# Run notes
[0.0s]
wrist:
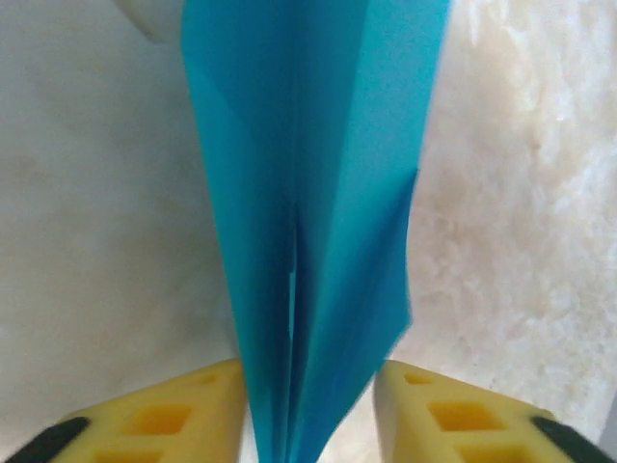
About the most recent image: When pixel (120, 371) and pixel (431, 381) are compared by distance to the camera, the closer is pixel (431, 381).
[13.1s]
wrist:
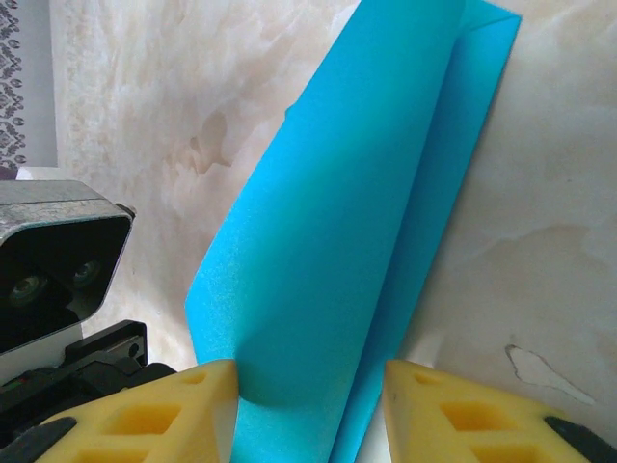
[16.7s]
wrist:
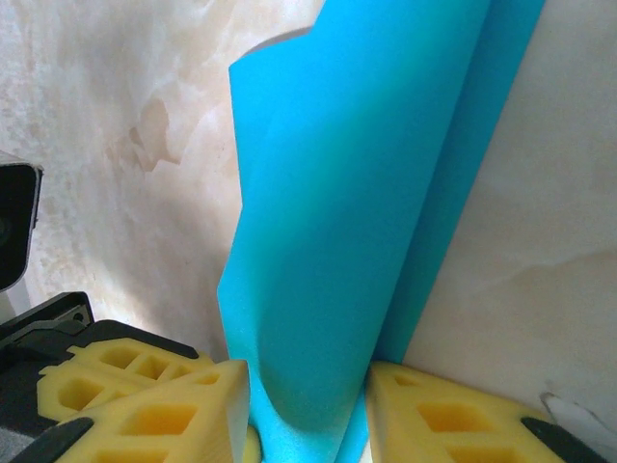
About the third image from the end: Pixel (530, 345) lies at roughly 25.7 centimeters from the camera.
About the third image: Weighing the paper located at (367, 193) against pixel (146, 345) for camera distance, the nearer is the paper located at (367, 193).
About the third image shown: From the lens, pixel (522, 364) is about 6.7 centimeters away.
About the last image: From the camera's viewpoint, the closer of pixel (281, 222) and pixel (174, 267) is pixel (281, 222).
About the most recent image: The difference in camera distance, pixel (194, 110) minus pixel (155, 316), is -6.7 centimeters.
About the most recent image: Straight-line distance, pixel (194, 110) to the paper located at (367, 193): 8.4 centimeters.
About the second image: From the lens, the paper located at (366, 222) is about 8.3 centimeters away.
